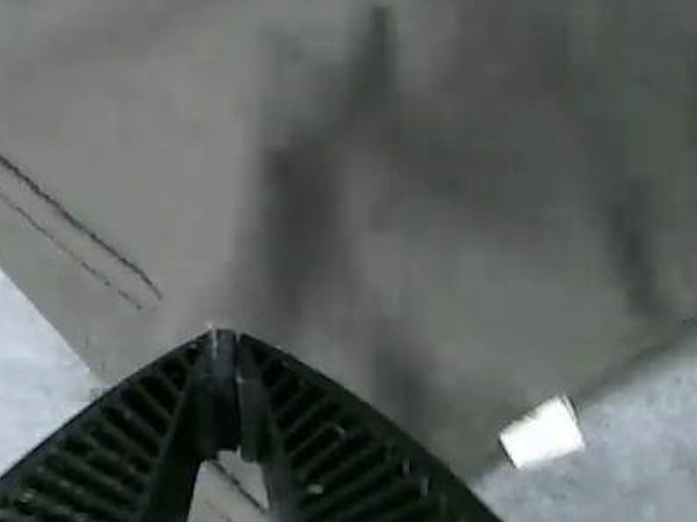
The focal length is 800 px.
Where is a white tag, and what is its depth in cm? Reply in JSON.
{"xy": [547, 434], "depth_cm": 16.2}
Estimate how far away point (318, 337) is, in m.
0.173
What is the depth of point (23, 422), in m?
0.204
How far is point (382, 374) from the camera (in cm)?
17.0
